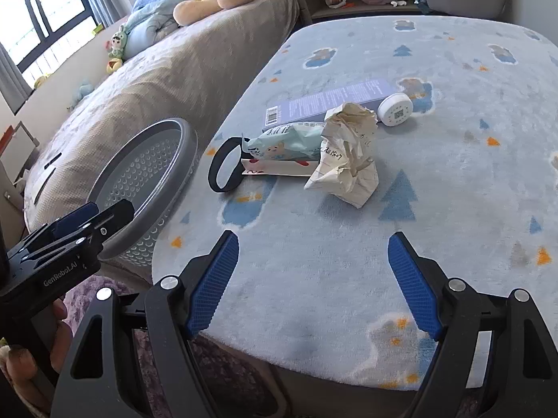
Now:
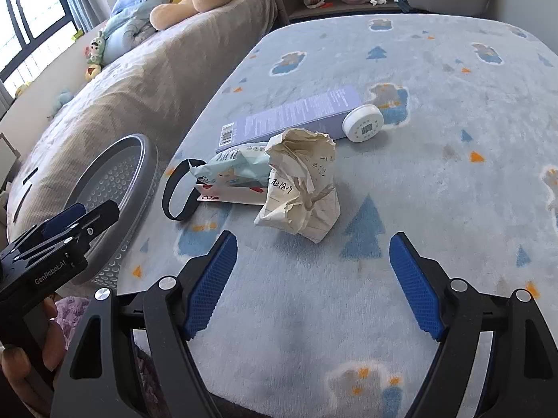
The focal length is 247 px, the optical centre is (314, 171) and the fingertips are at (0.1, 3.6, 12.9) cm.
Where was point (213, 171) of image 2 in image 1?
[265, 144]
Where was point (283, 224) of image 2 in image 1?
[334, 185]
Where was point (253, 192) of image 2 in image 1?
[298, 165]
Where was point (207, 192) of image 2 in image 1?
[252, 167]
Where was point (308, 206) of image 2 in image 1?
[353, 173]
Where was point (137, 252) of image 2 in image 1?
[177, 224]
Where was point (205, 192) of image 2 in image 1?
[250, 167]
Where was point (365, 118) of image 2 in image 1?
[398, 104]
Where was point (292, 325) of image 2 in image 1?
[336, 281]
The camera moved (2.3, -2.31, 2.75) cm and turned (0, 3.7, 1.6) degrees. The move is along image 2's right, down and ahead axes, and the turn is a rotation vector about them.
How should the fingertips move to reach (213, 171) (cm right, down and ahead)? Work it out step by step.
Match in image 1: (265, 144)
Lens distortion: too large to triangulate
Depth ≈ 18.7 cm
Right of the camera ≈ -8.1 cm
Down from the camera ≈ 0.1 cm
Offset = (right, down, depth) − fingertips = (-8.1, 0.1, 18.7) − (0.1, 3.6, 12.9) = (-8.2, -3.5, 5.8) cm
Would closing now pinch that exact spot? no
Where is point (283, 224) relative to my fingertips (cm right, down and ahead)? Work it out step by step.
Match in image 1: (334, 185)
Lens distortion: small
Without the rotation = (334, 185) rotated by (0, -3.7, -1.6) degrees = (318, 185)
Parallax in y = 185 − 224 = -39 px
Pixels from centre = 185 − 171 = 14 px
Depth = (focal length × move down − pixels from centre × move ahead) ÷ parallax = (247 × (-2.31) − 14 × 2.75) ÷ (-39) = (-570.57 − 38.5) ÷ (-39) = -609.07 ÷ (-39) = 15.6 cm
Right of the camera = (x − centre x) × depth ÷ focal length = (283 − 314) × 15.6 ÷ 247 = -2.0 cm
Down from the camera = (y − centre y) × depth ÷ focal length = (224 − 171) × 15.6 ÷ 247 = 3.3 cm
Offset = (right, down, depth) − fingertips = (-2.0, 3.3, 15.6) − (0.1, 3.6, 12.9) = (-2.1, -0.3, 2.7) cm
Would closing now pinch that exact spot? no
